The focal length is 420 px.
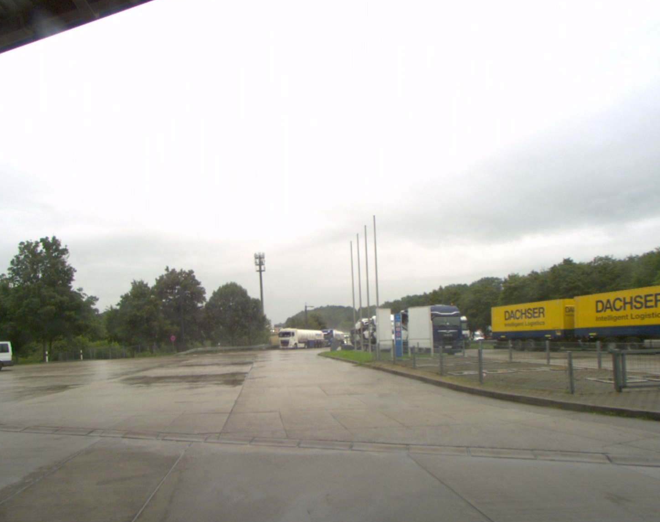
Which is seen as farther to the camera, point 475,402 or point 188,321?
point 188,321

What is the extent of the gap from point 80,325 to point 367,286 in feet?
110

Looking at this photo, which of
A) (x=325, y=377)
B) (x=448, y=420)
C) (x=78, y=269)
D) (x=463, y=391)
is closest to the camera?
(x=448, y=420)

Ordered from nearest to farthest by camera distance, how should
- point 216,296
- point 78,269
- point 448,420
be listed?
point 448,420 → point 78,269 → point 216,296

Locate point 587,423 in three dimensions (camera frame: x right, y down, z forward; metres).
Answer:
(4.59, 2.94, 7.75)

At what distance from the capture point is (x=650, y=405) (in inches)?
337

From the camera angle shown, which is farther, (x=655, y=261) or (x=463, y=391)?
(x=655, y=261)

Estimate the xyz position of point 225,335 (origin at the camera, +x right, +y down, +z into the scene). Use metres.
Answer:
(-17.34, 12.06, 66.26)

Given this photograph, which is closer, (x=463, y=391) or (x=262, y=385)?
(x=463, y=391)

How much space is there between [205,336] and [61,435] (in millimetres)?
54210

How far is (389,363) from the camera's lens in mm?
19523

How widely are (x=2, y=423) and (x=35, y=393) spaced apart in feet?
20.5

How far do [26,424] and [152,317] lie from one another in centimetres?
4788

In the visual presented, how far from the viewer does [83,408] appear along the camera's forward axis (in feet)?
31.2

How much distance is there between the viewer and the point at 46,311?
1456 inches

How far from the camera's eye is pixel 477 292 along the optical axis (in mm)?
71611

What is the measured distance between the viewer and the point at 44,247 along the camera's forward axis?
136 feet

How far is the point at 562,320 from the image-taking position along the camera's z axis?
32.7 metres

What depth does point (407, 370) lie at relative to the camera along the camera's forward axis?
55.1ft

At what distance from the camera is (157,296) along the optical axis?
54.3 meters

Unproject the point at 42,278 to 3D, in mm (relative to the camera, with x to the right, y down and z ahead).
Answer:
(-28972, 1421, 38918)

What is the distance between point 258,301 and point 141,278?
62.2 feet

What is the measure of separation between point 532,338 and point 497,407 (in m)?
29.9
